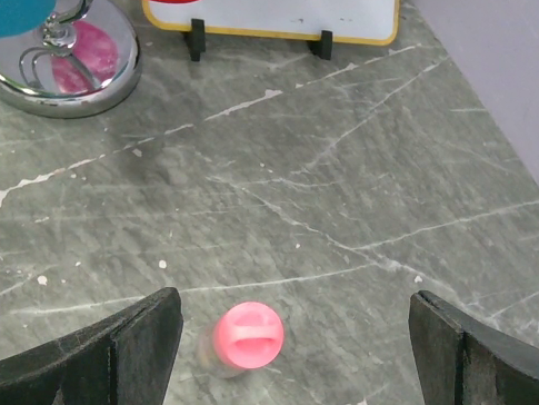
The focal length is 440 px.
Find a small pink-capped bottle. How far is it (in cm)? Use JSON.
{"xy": [245, 342], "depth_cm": 26.6}
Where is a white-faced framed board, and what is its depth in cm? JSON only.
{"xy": [359, 11], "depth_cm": 51.5}
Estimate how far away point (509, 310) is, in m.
0.511
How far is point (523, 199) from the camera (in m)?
0.575
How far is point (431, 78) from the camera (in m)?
0.585
